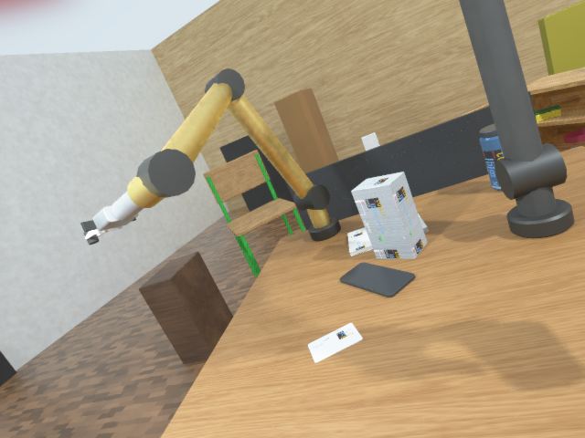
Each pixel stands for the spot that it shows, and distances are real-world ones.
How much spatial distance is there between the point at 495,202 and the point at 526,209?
19.6 centimetres

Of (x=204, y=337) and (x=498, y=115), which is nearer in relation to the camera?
(x=498, y=115)

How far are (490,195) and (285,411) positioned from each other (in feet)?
2.293

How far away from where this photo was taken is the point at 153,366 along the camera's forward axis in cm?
206.7

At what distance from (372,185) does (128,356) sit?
2.219m

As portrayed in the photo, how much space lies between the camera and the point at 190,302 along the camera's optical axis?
1.839m

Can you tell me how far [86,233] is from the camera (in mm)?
717

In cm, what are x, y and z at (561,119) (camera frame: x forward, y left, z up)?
(138.0, -104.0, 38.3)

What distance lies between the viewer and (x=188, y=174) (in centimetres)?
56.8

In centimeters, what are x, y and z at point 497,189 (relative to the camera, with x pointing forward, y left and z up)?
(87.2, -50.1, 7.3)

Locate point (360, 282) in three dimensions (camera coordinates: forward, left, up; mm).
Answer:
(727, -138, -129)

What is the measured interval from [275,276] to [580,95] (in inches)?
59.42

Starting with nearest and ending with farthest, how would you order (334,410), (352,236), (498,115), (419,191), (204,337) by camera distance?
1. (334,410)
2. (498,115)
3. (352,236)
4. (419,191)
5. (204,337)

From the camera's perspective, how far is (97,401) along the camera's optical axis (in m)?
1.962

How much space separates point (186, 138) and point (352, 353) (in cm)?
45.8

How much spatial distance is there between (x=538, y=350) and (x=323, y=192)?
0.674 m

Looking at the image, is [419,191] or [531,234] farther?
[419,191]

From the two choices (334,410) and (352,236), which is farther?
(352,236)

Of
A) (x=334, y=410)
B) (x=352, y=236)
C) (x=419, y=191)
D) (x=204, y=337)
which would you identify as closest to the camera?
(x=334, y=410)

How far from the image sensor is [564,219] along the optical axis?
0.614 metres

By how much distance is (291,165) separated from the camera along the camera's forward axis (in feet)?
3.207

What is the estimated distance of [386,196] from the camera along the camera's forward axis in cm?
71.4

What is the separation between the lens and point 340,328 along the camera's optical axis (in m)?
0.628
